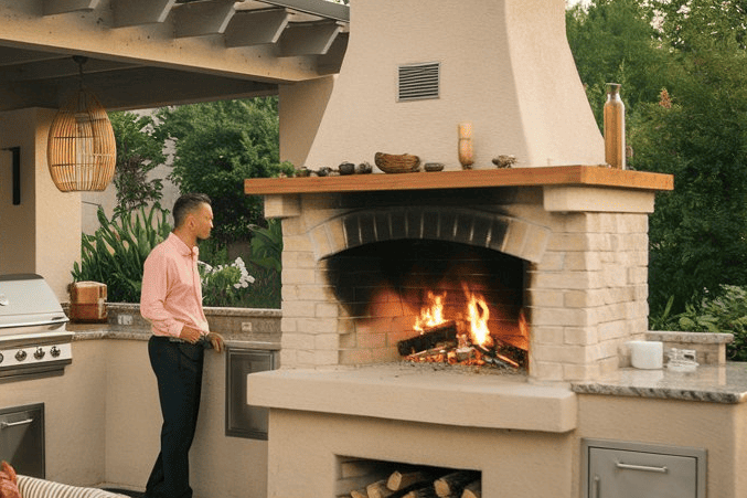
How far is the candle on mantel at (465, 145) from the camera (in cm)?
589.8
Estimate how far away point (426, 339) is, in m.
6.89
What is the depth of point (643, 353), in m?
5.92
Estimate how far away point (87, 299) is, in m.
8.25
